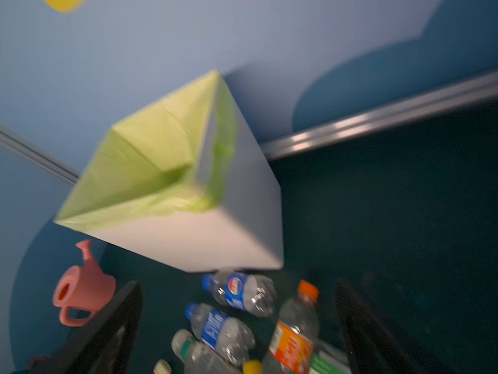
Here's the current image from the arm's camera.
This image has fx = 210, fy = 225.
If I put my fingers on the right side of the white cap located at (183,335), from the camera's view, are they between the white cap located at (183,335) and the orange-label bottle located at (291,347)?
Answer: yes
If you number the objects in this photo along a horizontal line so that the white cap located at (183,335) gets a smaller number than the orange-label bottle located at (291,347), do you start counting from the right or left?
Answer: left
